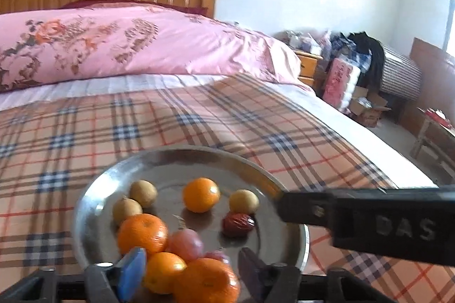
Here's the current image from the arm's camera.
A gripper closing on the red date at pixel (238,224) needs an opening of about 3.1 cm.
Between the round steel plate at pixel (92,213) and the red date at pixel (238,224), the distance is 13.5 cm.
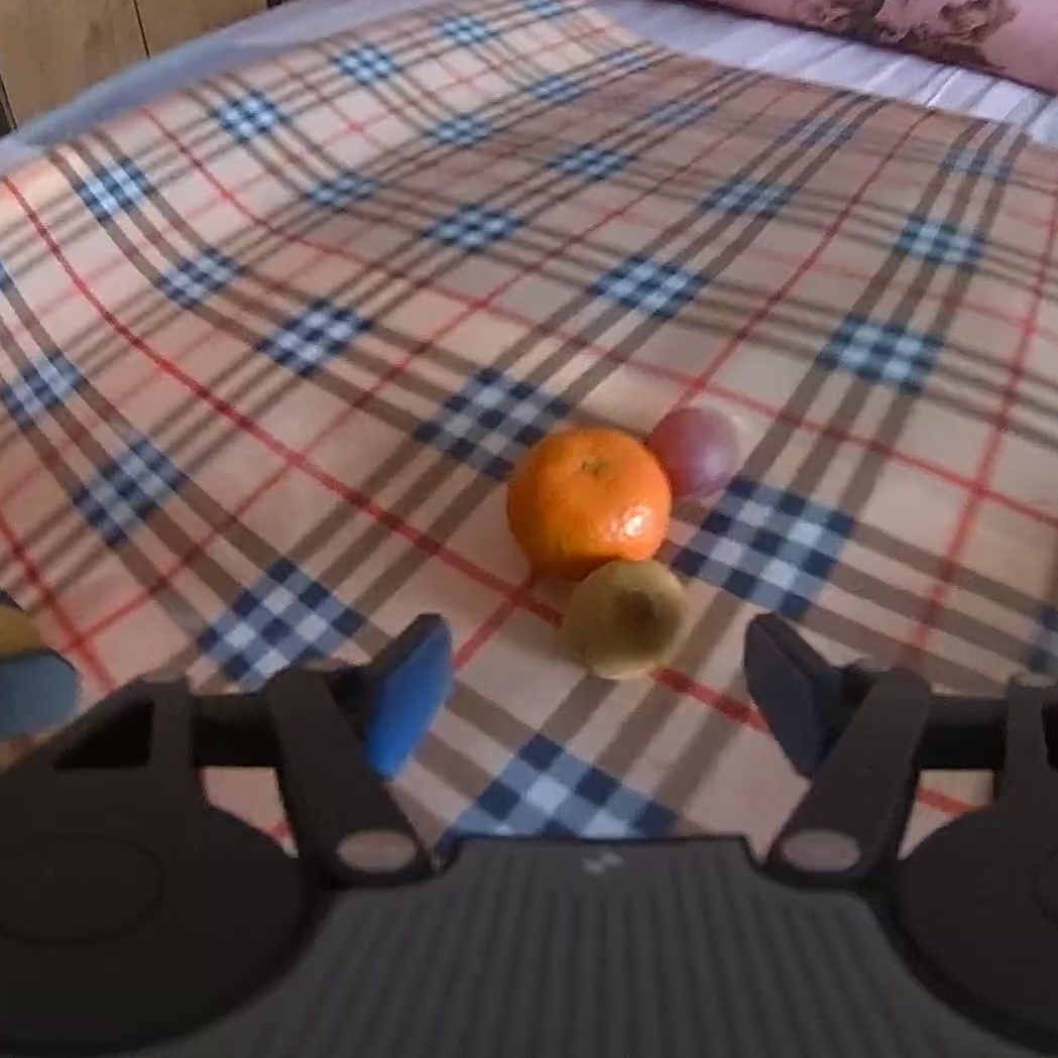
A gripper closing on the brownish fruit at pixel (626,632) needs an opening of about 3.0 cm.
